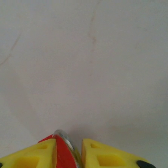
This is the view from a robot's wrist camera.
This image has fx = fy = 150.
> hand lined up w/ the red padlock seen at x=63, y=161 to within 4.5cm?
yes
